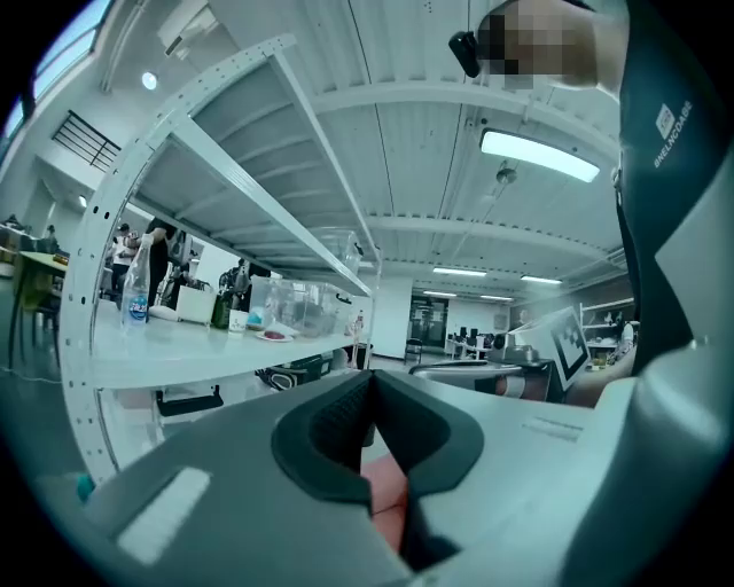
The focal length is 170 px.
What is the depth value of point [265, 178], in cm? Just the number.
80.7
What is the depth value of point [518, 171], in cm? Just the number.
142.8
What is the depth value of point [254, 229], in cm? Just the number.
57.2
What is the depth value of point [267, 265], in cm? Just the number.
108.7
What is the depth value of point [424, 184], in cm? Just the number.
205.7
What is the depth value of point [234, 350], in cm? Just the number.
36.6
